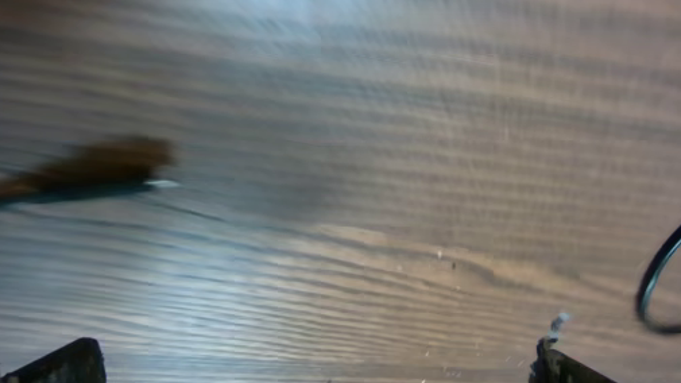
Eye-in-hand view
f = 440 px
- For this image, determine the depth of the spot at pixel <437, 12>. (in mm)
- 146 millimetres
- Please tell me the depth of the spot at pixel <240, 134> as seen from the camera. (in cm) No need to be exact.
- 14 centimetres
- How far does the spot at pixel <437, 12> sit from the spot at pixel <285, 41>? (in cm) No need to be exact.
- 5 centimetres
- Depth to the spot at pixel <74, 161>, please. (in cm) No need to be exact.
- 13 centimetres
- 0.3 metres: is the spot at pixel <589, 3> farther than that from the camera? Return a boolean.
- false
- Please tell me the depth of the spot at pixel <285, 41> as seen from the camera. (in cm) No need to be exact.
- 13 centimetres
